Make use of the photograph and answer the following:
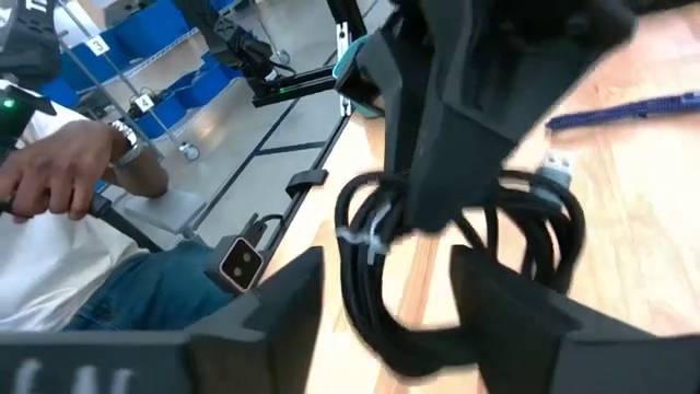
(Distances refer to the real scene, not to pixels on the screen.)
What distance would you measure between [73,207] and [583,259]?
47.5 cm

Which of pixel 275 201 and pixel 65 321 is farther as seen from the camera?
pixel 275 201

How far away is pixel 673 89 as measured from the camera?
32.5 cm

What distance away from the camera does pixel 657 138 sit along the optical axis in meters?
0.29

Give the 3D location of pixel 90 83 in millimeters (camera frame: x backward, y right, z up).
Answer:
(-2344, -1741, 769)

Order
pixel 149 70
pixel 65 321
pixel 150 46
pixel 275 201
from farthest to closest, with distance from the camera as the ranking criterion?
pixel 149 70
pixel 150 46
pixel 275 201
pixel 65 321

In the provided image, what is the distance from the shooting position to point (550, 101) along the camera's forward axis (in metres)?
0.09

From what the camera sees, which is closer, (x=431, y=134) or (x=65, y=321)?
(x=431, y=134)

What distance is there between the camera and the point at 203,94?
284.1cm

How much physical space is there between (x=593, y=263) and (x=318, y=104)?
2558 mm

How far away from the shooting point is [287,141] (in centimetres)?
241.0

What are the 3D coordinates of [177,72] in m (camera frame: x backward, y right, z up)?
(-3.106, -1.526, 1.111)

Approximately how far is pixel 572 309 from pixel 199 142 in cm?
329.9

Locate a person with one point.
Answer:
(65, 165)

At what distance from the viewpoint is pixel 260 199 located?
200.7cm

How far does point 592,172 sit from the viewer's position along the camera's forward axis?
29.6cm

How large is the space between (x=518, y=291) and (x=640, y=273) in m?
0.22

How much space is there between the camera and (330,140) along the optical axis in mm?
520
